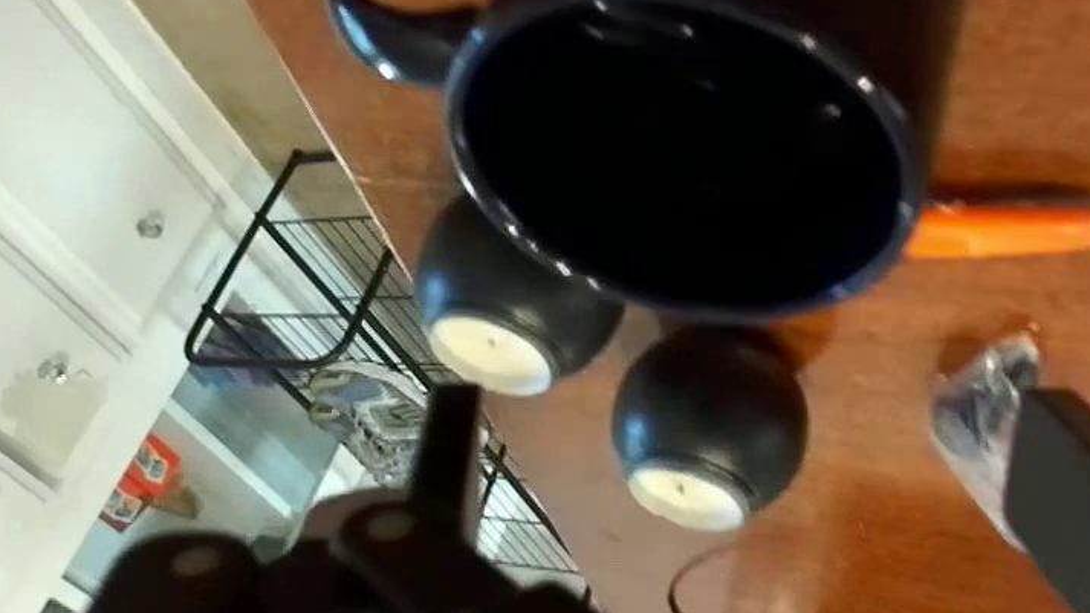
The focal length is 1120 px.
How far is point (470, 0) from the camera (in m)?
0.302
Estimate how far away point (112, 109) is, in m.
1.562
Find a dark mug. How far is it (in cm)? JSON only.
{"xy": [690, 80], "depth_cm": 22.0}
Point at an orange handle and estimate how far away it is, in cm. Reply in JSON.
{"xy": [962, 233], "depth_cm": 29.5}
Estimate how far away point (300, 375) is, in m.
1.573
